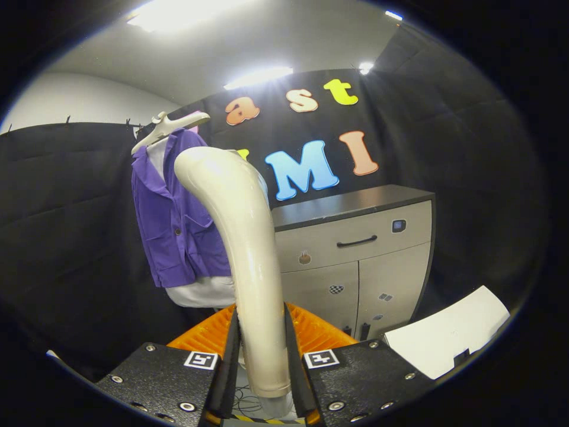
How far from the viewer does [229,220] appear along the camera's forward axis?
0.123 meters

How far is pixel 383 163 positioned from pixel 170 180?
1003mm

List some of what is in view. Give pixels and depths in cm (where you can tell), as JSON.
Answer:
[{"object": "white sheet", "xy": [444, 338]}, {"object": "white hanger", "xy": [165, 127]}, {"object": "purple shirt", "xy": [176, 225], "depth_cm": 54.2}, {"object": "white garment", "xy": [207, 292], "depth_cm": 57.1}, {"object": "cream garment steamer", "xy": [243, 236], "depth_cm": 12.1}, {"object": "grey cabinet", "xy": [360, 249], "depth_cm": 48.9}]

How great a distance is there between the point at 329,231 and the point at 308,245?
71mm

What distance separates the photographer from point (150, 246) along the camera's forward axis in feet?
1.920

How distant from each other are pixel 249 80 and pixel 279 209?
3.616ft

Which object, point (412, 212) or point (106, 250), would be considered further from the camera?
point (106, 250)

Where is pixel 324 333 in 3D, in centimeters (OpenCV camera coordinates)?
(2.5, 7.7, 8.8)

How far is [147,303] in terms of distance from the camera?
0.871 metres

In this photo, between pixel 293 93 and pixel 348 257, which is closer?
pixel 348 257

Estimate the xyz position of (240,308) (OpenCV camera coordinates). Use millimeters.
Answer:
(-26, 69, 108)

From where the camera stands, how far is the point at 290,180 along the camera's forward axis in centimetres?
101.5

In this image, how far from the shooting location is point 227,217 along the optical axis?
0.123 meters

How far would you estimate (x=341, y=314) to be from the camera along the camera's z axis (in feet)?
1.733

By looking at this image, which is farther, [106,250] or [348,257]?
[106,250]

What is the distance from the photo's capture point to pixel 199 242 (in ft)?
1.816

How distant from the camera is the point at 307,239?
505 mm

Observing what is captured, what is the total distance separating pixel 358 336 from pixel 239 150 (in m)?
1.194
